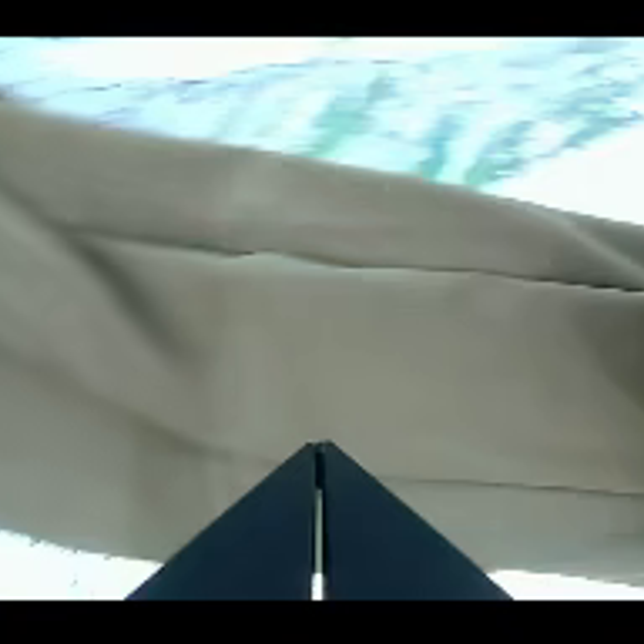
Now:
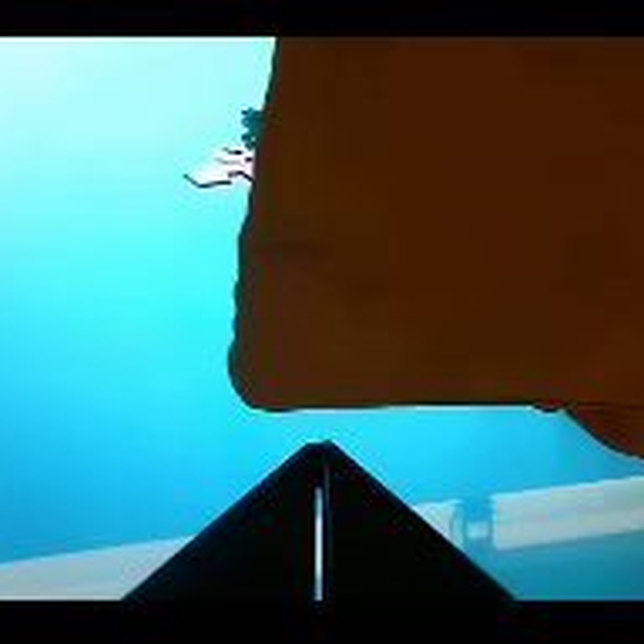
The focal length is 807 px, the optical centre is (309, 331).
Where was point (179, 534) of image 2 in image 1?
out of view
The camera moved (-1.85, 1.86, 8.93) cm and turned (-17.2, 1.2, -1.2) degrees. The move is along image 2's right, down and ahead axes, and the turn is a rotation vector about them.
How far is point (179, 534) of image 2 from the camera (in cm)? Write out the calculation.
In image 1: out of view, so can't triangulate
Estimated depth ≈ 37.3 cm
